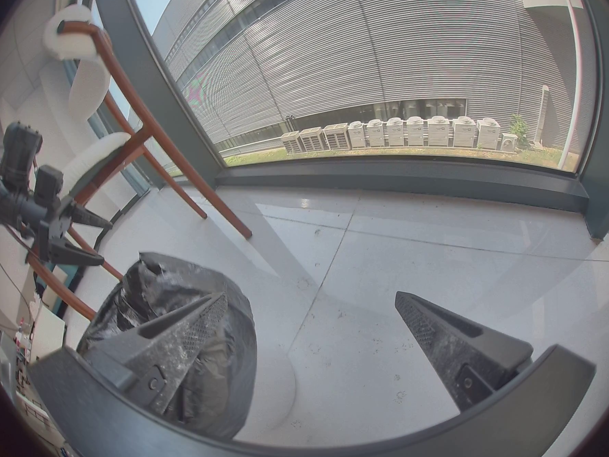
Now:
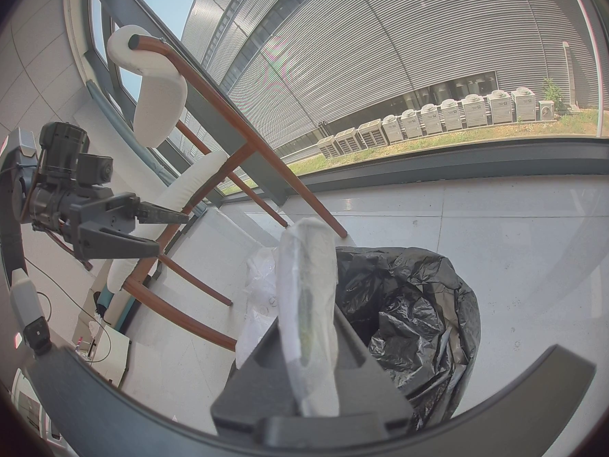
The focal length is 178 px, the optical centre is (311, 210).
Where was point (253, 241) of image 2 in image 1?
[176, 229]
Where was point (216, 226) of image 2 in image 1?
[156, 208]
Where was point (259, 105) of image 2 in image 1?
[198, 87]
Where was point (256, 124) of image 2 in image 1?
[194, 107]
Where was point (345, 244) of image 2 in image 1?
[248, 244]
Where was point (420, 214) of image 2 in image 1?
[326, 223]
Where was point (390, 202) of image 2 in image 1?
[302, 206]
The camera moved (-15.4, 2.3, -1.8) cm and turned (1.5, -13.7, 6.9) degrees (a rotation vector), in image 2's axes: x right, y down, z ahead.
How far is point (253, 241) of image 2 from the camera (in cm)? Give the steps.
In image 1: (176, 229)
Lens distortion: too large to triangulate
Depth ≈ 91.8 cm
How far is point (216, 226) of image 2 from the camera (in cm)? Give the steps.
In image 1: (156, 208)
Lens distortion: too large to triangulate
Depth ≈ 156.7 cm
